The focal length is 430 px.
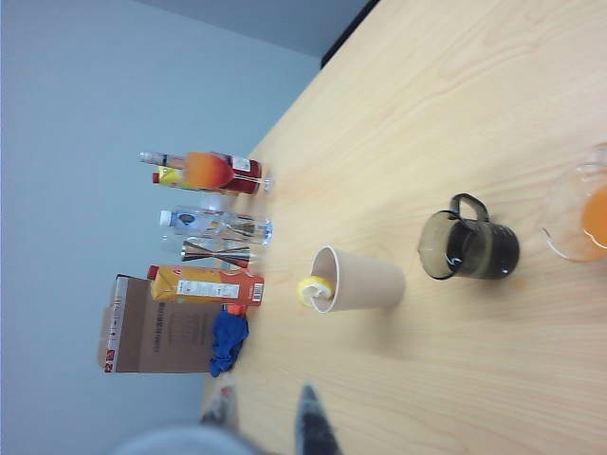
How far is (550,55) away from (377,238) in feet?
0.93

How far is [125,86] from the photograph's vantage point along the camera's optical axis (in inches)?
82.22

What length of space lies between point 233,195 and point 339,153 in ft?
2.35

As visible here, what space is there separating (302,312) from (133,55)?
1.91 m

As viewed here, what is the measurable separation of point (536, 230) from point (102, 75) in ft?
7.12

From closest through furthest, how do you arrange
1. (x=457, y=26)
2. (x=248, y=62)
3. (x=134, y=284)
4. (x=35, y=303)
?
(x=457, y=26), (x=134, y=284), (x=35, y=303), (x=248, y=62)

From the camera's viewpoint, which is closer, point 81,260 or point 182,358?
point 182,358

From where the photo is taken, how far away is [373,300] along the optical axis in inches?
19.20

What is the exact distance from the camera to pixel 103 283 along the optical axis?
1.83 meters

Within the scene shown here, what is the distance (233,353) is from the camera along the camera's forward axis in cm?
106.9

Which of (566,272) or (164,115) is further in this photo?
(164,115)

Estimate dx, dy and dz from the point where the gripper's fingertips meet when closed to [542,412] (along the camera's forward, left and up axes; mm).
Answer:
(233, -186, -105)

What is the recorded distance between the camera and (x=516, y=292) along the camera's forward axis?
14.35 inches

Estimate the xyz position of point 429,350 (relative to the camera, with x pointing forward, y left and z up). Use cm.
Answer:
(45.1, -12.5, -13.0)

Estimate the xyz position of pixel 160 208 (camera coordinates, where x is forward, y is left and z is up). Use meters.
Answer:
(2.024, 0.694, 0.084)

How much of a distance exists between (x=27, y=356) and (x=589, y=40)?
76.09 inches

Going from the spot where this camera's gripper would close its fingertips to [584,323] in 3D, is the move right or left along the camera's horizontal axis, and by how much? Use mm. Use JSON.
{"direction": "right", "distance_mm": 205}

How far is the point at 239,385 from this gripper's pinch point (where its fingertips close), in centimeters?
102.2

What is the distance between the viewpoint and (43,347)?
1665 mm

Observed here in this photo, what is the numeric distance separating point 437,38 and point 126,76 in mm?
1967

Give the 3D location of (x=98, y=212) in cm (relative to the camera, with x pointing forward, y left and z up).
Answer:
(188.2, 91.6, 5.8)

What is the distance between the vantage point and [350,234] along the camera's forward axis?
639mm

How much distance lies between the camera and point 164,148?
2.11m

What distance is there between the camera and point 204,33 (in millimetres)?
2401

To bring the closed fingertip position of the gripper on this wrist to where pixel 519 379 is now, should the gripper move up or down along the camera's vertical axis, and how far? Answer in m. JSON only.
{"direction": "down", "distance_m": 0.087}

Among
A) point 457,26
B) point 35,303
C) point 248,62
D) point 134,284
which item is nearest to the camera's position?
point 457,26
